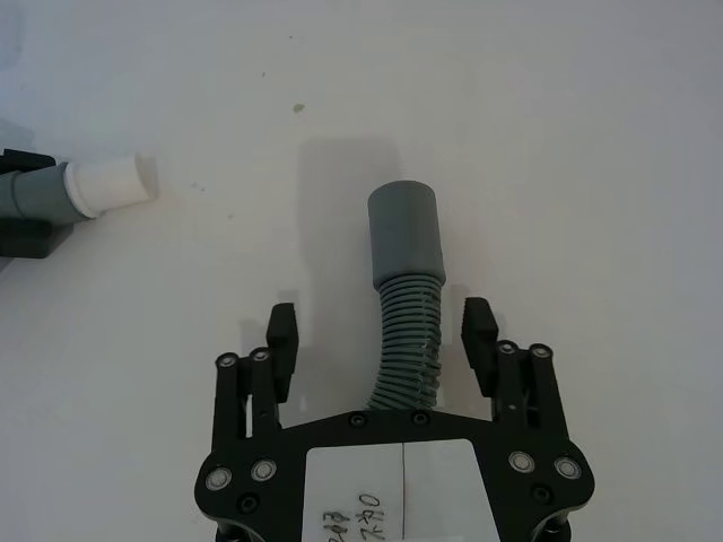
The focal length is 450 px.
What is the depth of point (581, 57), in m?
0.242
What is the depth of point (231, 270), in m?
0.206
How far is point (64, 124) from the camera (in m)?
0.232
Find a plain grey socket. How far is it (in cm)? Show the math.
Position in the image: (401, 225)
Edge pixels: (370, 235), (438, 231)
Size in the image = sqrt((438 - 370)^2 + (235 - 231)^2) = 68 px
Real size ≈ 2.7 cm
Distance from the camera = focal length * real size / size in the image = 450 * 2.7 / 68 = 17.9 cm
